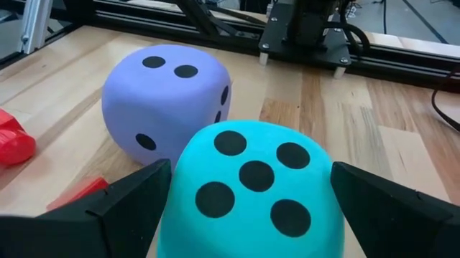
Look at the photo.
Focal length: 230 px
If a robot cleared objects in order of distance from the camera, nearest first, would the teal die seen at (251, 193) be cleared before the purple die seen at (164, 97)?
yes
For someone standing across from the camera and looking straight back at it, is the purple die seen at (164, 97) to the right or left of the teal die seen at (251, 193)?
right
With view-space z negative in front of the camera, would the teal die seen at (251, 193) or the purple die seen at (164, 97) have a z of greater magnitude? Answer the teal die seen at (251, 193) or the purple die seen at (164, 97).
the purple die
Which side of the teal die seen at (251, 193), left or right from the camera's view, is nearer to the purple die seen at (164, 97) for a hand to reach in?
left
